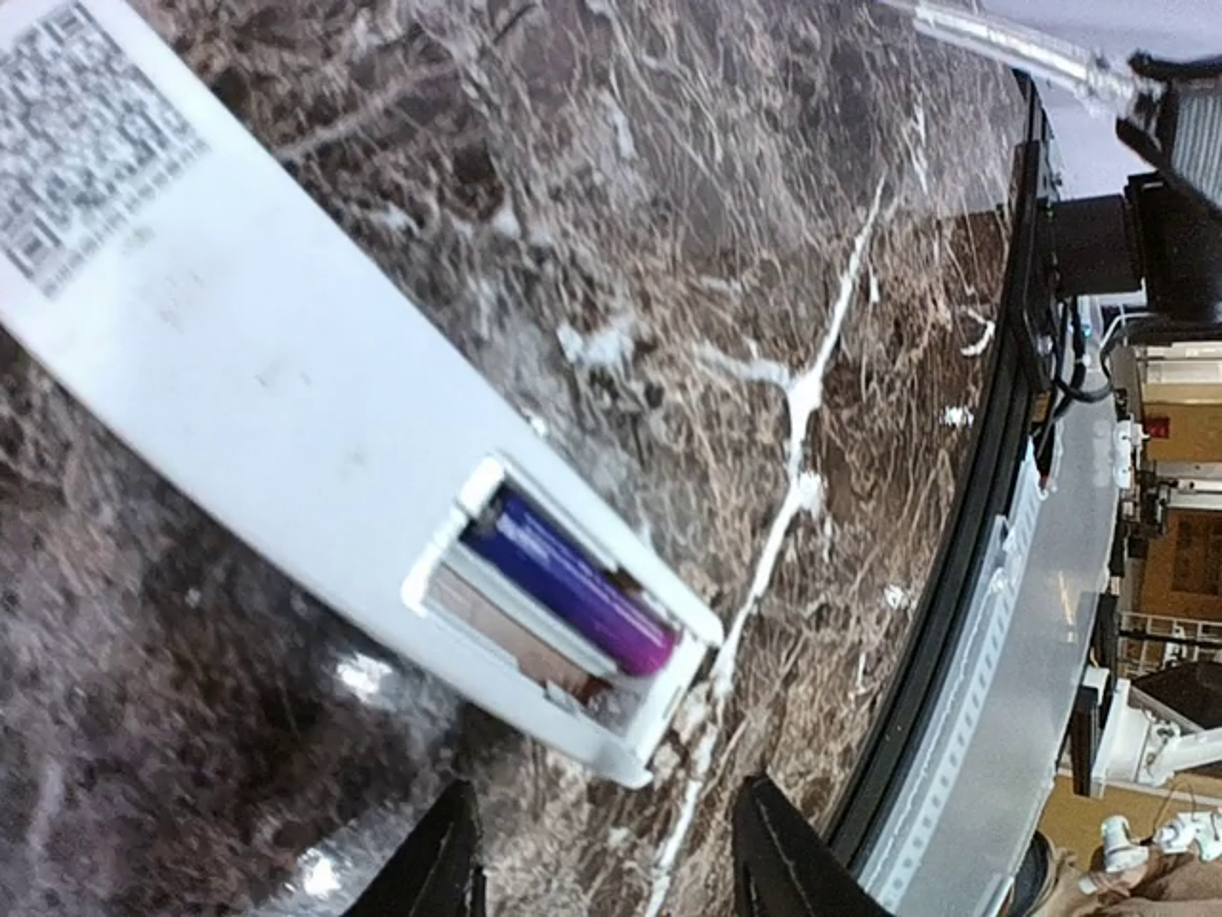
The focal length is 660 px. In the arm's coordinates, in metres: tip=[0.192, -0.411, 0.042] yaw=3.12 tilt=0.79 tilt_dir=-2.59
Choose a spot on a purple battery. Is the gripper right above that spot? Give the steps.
Purple battery: pixel (510, 535)
Going straight down, the gripper lands at: (515, 751)
Error right in the image ≈ -0.011 m
Error up in the image ≈ 0.045 m
Image right, in the arm's axes = (cos(yaw), sin(yaw)) = (cos(3.12), sin(3.12)) = (-1.000, 0.022)
Image up, in the arm's axes = (-sin(yaw), cos(yaw)) = (-0.022, -1.000)
Move = error right × image right + error up × image up = -0.011 × (-1.000, 0.022) + 0.045 × (-0.022, -1.000) = (0.010, -0.045) m
New position = tip + move = (0.192, -0.411) + (0.010, -0.045) = (0.202, -0.456) m
Length of the move = √(0.010² + (-0.045)²) = 0.046 m
Lined up (within 0.02 m)? 0.046 ≥ 0.02, so no
